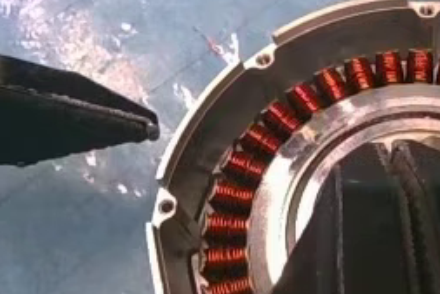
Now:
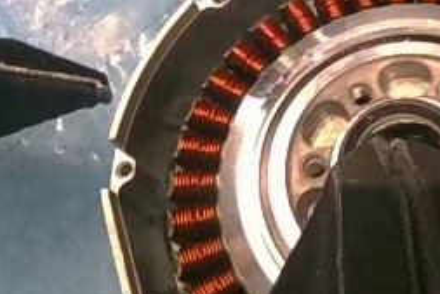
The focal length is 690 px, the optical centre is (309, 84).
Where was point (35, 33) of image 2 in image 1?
[73, 64]
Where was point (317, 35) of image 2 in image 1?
[347, 103]
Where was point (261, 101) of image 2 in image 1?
[293, 158]
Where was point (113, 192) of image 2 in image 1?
[156, 226]
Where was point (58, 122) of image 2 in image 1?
[92, 152]
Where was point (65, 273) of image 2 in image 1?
out of view
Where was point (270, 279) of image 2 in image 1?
out of view
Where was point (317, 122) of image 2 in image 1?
hidden
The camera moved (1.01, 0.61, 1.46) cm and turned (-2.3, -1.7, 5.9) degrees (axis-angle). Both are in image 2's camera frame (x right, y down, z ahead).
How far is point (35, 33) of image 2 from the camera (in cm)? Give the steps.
In image 1: (73, 64)
Lens distortion: small
Without the rotation = (73, 64) rotated by (2.3, 1.7, -5.9) degrees = (93, 60)
Parallax in x = 93 - 35 = 58 px
Pixels from centre = 93 - 309 = -216 px
Depth = (focal length * move right - pixels from centre * move ahead) / parallax = (690 * 1.01 - (-216) * 1.46) / 58 = (696.9 - (-315.36)) / 58 = 1012.26 / 58 = 17.5 cm
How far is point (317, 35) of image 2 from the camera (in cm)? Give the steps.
In image 1: (347, 103)
Lens distortion: small
Without the rotation = (347, 103) rotated by (2.3, 1.7, -5.9) degrees = (368, 70)
Parallax in x = 368 - 317 = 51 px
Pixels from centre = 368 - 309 = 59 px
Depth = (focal length * move right - pixels from centre * move ahead) / parallax = (690 * 1.01 - 59 * 1.46) / 51 = (696.9 - 86.14) / 51 = 610.76 / 51 = 12.0 cm
